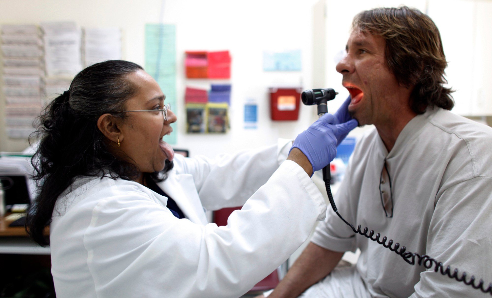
**Ignore everything else; how wide is the stack of paper at (62,48)? Answer in a sentence.**
The real-world width of the stack of paper at (62,48) is close to 0.6 ft.

**how wide would u say the teal paper on wall at (162,64) is
Answer in a sentence.**
The estimated width of the teal paper on wall at (162,64) is 0.5 ft.

**How far does the black otoscope at (322,109) sit from the stack of paper at (62,48)? Answer in a sentence.**
The estimated distance from the black otoscope at (322,109) to the stack of paper at (62,48) is 4.8 ft.

**From the teal paper on wall at (162,64), how far is the eyeglasses at (386,191)? Answer in a sentence.**
The distance separating the teal paper on wall at (162,64) and the eyeglasses at (386,191) is roughly 4.4 ft.

